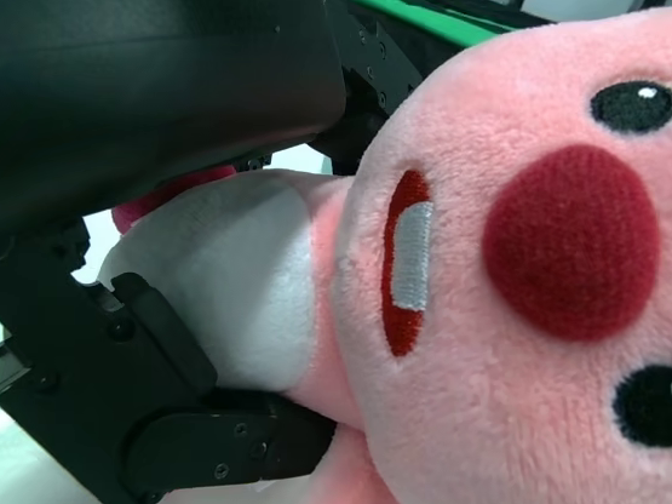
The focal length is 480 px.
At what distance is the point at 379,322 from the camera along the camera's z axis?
73mm

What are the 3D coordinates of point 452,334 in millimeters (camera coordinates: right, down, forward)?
(16, 11, 65)

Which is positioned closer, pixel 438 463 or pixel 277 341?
pixel 438 463

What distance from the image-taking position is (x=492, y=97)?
66 mm

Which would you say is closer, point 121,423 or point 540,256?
point 540,256

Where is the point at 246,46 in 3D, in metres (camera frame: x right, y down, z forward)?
(-0.013, -0.030, 0.071)

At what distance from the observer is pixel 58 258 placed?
0.075 metres

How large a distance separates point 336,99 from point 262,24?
0.071 ft

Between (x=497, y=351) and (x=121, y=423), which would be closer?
(x=497, y=351)

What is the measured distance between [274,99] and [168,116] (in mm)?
18

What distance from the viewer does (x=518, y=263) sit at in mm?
60

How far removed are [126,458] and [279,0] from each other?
3.14 inches

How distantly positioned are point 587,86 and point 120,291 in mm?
80

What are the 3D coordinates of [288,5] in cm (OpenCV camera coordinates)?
(-0.8, -3.9, 7.6)

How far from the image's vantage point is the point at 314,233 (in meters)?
0.088

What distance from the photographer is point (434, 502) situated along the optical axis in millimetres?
68

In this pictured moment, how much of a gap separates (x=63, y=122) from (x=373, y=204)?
1.69 inches

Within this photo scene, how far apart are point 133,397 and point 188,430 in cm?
1.1

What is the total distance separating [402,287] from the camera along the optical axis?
71 millimetres

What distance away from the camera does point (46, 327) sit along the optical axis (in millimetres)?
75

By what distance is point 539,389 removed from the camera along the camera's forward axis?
0.059m
